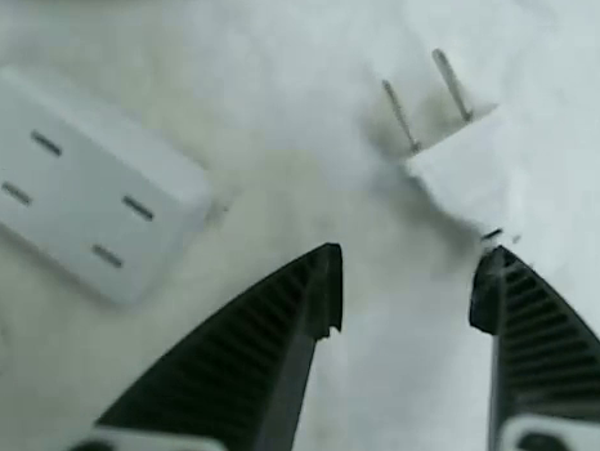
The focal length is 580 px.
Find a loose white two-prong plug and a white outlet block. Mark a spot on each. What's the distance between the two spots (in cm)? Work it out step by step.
Loose white two-prong plug: pixel (461, 155), depth ≈ 13.0 cm
White outlet block: pixel (79, 184), depth ≈ 13.4 cm
Gap across the image ≈ 8.7 cm
Depth gap = 13.4 - 13.0 = 0.4 cm
Straight-line distance = sqrt(gap across the image^2 + depth gap^2) = sqrt(8.7^2 + 0.4^2) = 8.7 cm
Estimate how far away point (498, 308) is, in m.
0.11
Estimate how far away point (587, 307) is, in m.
0.14
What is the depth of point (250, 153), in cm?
14.1
